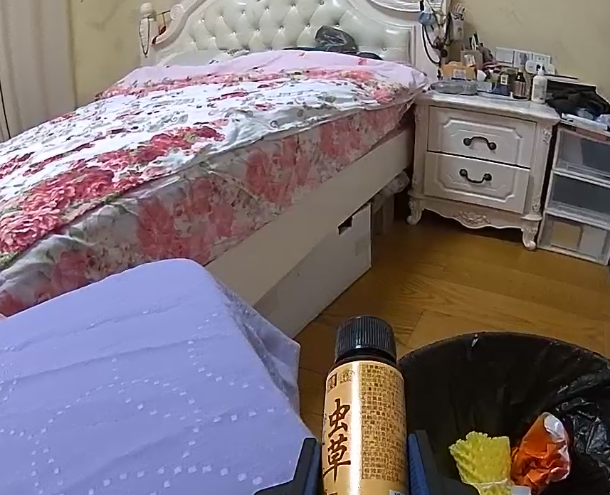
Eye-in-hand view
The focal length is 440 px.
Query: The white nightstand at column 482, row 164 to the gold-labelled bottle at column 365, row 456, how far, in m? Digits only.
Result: 1.636
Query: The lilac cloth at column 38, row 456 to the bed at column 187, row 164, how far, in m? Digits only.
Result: 0.606
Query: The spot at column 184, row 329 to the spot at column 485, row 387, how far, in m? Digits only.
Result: 0.260
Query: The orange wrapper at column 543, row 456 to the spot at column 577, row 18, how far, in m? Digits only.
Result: 1.933
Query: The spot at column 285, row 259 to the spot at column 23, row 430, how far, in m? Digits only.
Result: 0.868
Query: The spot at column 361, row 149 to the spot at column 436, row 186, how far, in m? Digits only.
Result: 0.528
